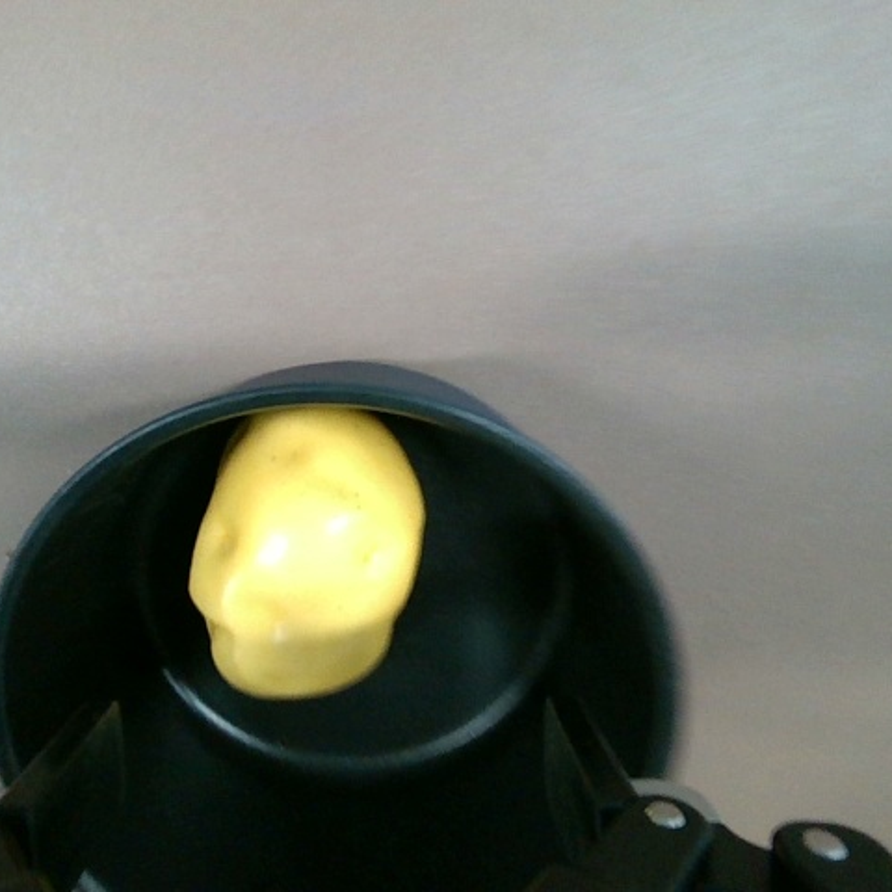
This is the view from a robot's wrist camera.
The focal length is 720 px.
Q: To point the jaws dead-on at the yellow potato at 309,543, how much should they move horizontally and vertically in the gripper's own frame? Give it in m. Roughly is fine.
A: 0.01 metres to the left; 0.03 metres up.
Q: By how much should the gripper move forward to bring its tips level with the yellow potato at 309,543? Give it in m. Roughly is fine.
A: 0.03 metres.
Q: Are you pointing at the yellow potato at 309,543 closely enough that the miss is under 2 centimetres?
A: No.
